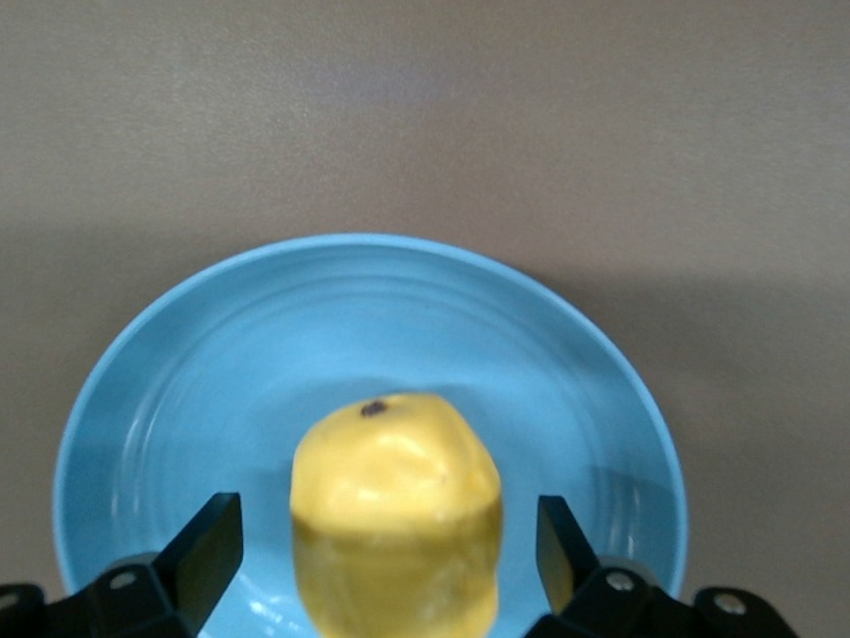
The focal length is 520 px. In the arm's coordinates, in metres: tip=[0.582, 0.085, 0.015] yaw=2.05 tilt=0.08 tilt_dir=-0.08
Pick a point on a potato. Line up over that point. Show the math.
Potato: pixel (396, 512)
Going straight down, the gripper lands at: (394, 508)
Offset right in the image ≈ 0.004 m
Offset up in the image ≈ 0.018 m
Image right, in the arm's axes = (cos(yaw), sin(yaw)) = (cos(2.05), sin(2.05)) = (-0.461, 0.887)
Image up, in the arm's axes = (-sin(yaw), cos(yaw)) = (-0.887, -0.461)
Move = offset right × image right + offset up × image up = 0.004 × (-0.461, 0.887) + 0.018 × (-0.887, -0.461) = (-0.018, -0.005) m
New position = tip + move = (0.582, 0.085) + (-0.018, -0.005) = (0.564, 0.080) m
Distance to move = √((-0.018)² + (-0.005)²) = 0.019 m
Lined up to begin with (within 0.02 m)? 0.019 < 0.02, so yes
